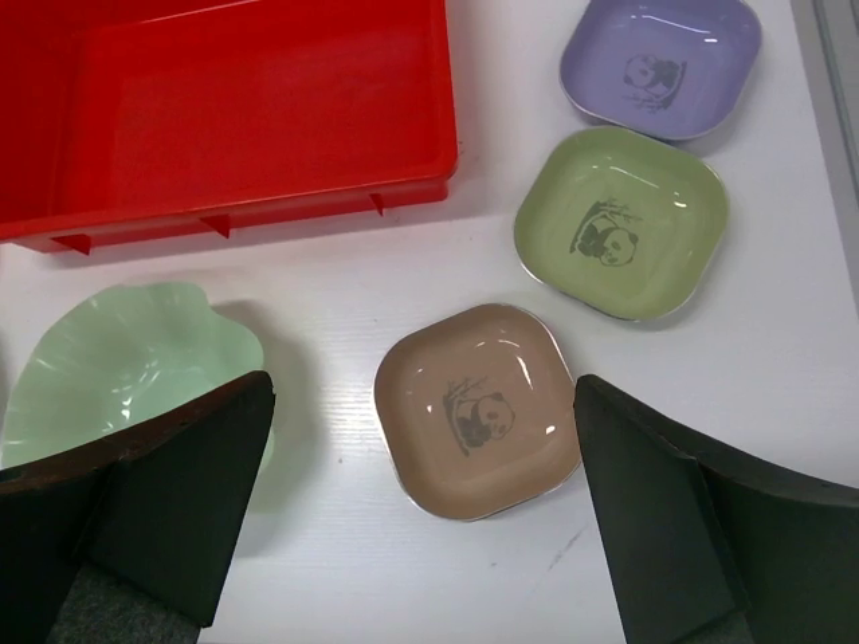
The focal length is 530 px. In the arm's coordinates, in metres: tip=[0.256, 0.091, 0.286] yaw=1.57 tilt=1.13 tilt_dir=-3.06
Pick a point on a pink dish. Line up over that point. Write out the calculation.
Pink dish: at (477, 409)
Spot straight below the gripper: (501, 430)
Error right in the picture ≈ -0.018 m
Error up in the picture ≈ 0.016 m
Picture right, in the arm's axes = (cos(yaw), sin(yaw)) = (cos(1.57), sin(1.57)) = (0.001, 1.000)
Picture up, in the arm's axes = (-sin(yaw), cos(yaw)) = (-1.000, 0.001)
Move = error right × picture right + error up × picture up = -0.018 × (0.001, 1.000) + 0.016 × (-1.000, 0.001) = (-0.016, -0.018) m
Goal = tip + move = (0.256, 0.091) + (-0.016, -0.018) = (0.240, 0.073) m
Length of the move = √((-0.016)² + (-0.018)²) = 0.024 m
Lined up already (within 0.02 m)? 0.024 ≥ 0.02, so no
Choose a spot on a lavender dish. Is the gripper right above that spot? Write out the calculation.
Lavender dish: at (661, 61)
Spot straight below the gripper: (501, 430)
Error right in the picture ≈ 0.149 m
Error up in the picture ≈ 0.313 m
Picture right, in the arm's axes = (cos(yaw), sin(yaw)) = (cos(1.57), sin(1.57)) = (0.001, 1.000)
Picture up, in the arm's axes = (-sin(yaw), cos(yaw)) = (-1.000, 0.001)
Move = error right × picture right + error up × picture up = 0.149 × (0.001, 1.000) + 0.313 × (-1.000, 0.001) = (-0.313, 0.149) m
Goal = tip + move = (0.256, 0.091) + (-0.313, 0.149) = (-0.057, 0.240) m
Length of the move = √((-0.313)² + 0.149²) = 0.347 m
Lined up (within 0.02 m)? 0.347 ≥ 0.02, so no
